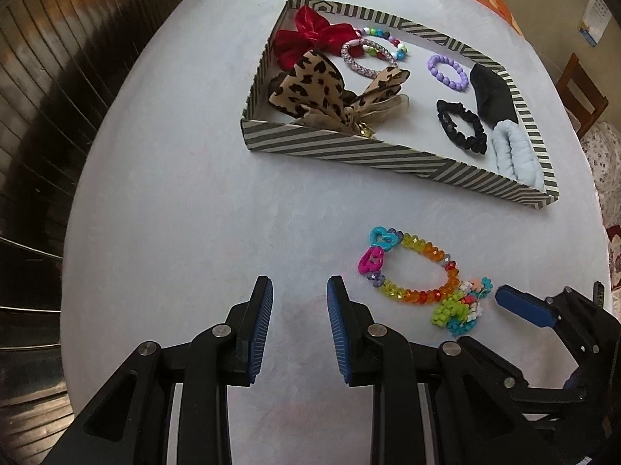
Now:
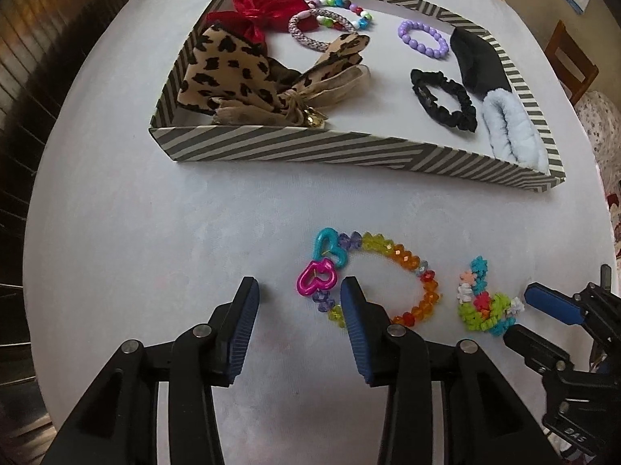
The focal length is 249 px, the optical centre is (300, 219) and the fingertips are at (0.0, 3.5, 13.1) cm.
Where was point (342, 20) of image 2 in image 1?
[384, 51]
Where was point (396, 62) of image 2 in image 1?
[424, 92]
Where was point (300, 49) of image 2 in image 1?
[350, 73]
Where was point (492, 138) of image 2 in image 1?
[498, 161]
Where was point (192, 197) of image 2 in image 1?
[266, 181]
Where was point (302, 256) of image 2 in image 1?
[355, 238]
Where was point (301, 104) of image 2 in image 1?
[357, 119]
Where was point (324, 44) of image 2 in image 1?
[370, 71]
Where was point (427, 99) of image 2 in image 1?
[448, 125]
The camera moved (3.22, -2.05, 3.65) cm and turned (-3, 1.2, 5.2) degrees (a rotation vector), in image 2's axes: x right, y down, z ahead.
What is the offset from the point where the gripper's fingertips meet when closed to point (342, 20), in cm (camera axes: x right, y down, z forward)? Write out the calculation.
In image 1: (384, 51)
Lens distortion: too large to triangulate
Depth by eye: about 17.2 cm
Right of the camera: about 3.9 cm
Down from the camera: about -18.2 cm
From the fingertips = (right, down, depth) - fingertips = (3.9, -18.2, 17.2) - (0.0, 3.5, 13.1) = (3.9, -21.7, 4.1) cm
Between the fingers? no
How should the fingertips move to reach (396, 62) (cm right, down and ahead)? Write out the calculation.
In image 1: (424, 92)
Lens distortion: too large to triangulate
Depth by eye: about 17.9 cm
Right of the camera: about 8.6 cm
Down from the camera: about -14.0 cm
From the fingertips = (right, down, depth) - fingertips = (8.6, -14.0, 17.9) - (0.0, 3.5, 13.1) = (8.6, -17.5, 4.8) cm
Between the fingers? no
